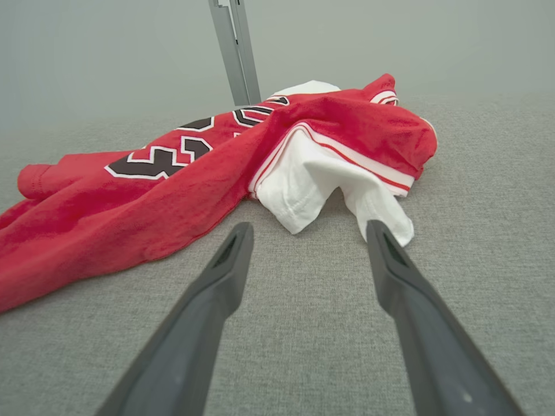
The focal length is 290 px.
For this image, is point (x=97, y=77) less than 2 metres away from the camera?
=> yep
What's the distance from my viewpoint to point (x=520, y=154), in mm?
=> 236 millimetres
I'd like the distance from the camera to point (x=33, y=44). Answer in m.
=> 0.725 metres
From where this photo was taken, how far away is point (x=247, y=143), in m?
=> 0.212 metres
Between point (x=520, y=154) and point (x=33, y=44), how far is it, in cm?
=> 103.4 centimetres
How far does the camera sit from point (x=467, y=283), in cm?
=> 15.8 centimetres
